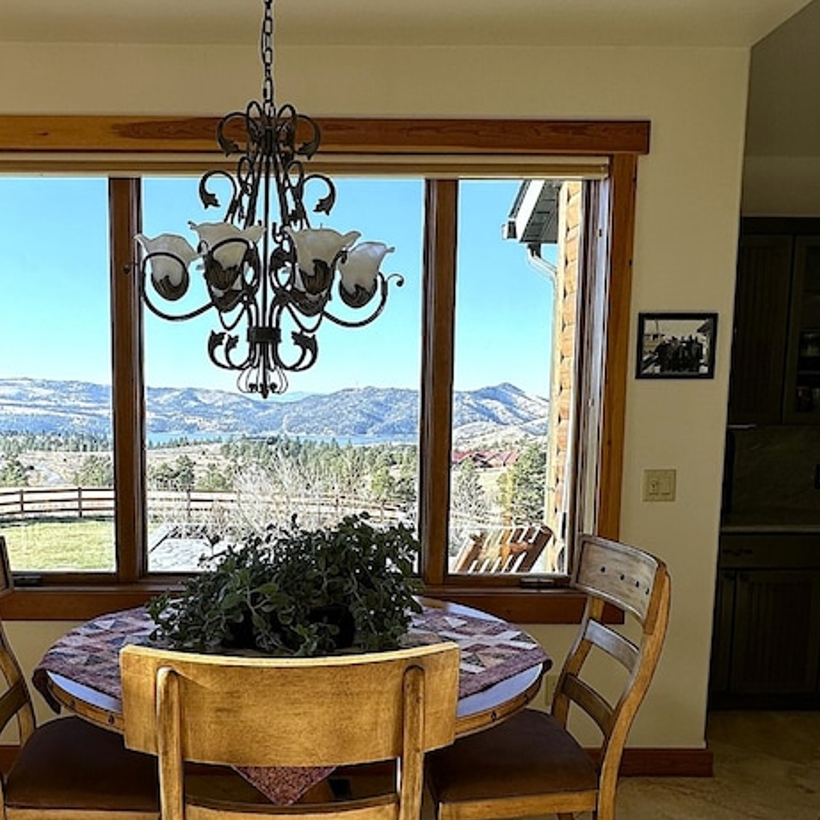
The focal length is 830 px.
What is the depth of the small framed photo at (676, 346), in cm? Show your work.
Endpoints: (636, 346), (716, 346)
Actual span ≈ 29.3 cm
Span in pixels = 716 − 636 = 80 px
Depth = focal length × actual span / span in pixels = 830 × 29.3 / 80 = 304.0 cm
